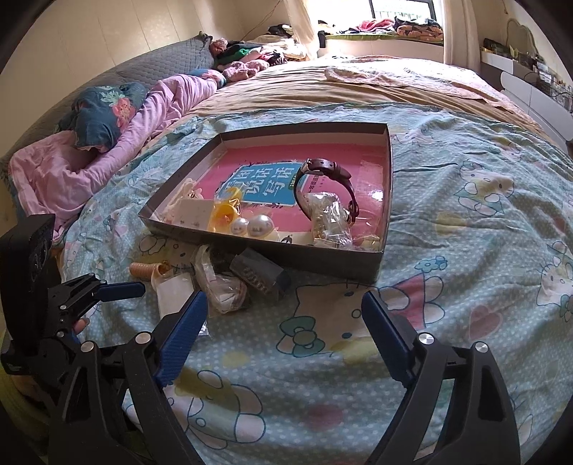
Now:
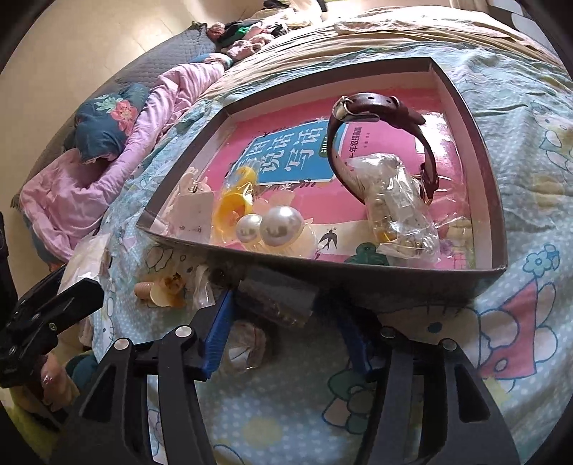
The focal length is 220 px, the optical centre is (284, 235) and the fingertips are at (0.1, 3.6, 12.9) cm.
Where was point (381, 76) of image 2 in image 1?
[346, 134]
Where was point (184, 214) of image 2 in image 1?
[189, 212]
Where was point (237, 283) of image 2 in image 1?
[227, 259]
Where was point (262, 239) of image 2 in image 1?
[247, 233]
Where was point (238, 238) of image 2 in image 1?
[231, 231]
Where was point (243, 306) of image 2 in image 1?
[234, 271]
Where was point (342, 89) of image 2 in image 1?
[315, 139]
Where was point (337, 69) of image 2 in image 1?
[313, 123]
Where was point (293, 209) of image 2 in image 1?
[268, 217]
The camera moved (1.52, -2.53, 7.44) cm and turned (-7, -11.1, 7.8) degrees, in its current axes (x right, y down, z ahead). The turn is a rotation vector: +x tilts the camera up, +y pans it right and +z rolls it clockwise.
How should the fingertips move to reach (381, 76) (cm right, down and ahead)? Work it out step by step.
In image 1: (346, 134)
Lens distortion: too large to triangulate
Estimated depth ~ 17.4 cm
Right of the camera ~ 10.6 cm
Down from the camera ~ -17.2 cm
From the fingertips = (right, down, depth) - fingertips = (10.6, -17.2, 17.4) - (0.1, 3.6, 12.9) = (10.5, -20.8, 4.5) cm
Is that point where the fingertips would close? no
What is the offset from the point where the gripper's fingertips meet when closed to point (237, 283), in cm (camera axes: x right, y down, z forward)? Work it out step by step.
In image 1: (227, 259)
Lens distortion: small
Corrected for the turn = (227, 259) rotated by (7, 11.1, -7.8) degrees = (273, 236)
Disparity in y = 236 - 283 = -47 px
Pixels from centre = 236 - 235 = 1 px
Depth = (focal length * move down - pixels from centre * move ahead) / disparity = (220 * (-2.53) - 1 * 7.44) / (-47) = (-556.6 - 7.44) / (-47) = -564.04 / (-47) = 12.0 cm
Right of the camera ~ -2.7 cm
Down from the camera ~ 2.7 cm
From the fingertips = (right, down, depth) - fingertips = (-2.7, 2.7, 12.0) - (0.1, 3.6, 12.9) = (-2.8, -0.9, -0.9) cm
Is that point where the fingertips would close? maybe
